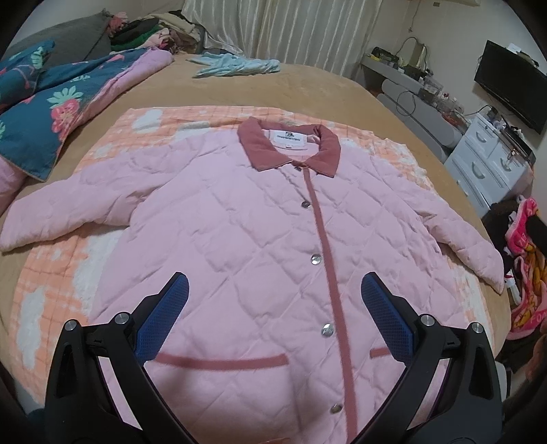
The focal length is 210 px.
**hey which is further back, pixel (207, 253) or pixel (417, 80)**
pixel (417, 80)

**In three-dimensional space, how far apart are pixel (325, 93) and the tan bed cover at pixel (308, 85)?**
12 centimeters

